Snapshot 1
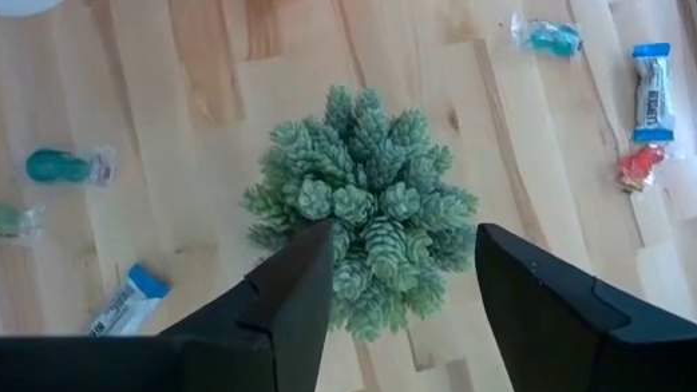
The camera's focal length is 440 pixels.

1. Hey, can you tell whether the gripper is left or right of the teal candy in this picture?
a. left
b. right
b.
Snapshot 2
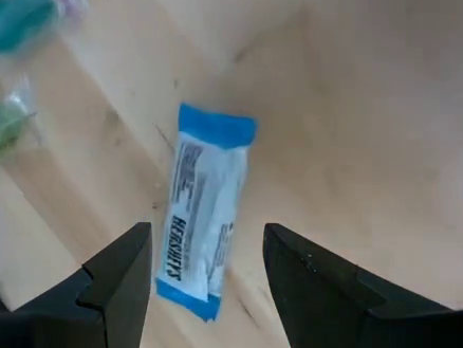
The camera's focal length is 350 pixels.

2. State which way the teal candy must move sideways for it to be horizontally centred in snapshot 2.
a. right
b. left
a.
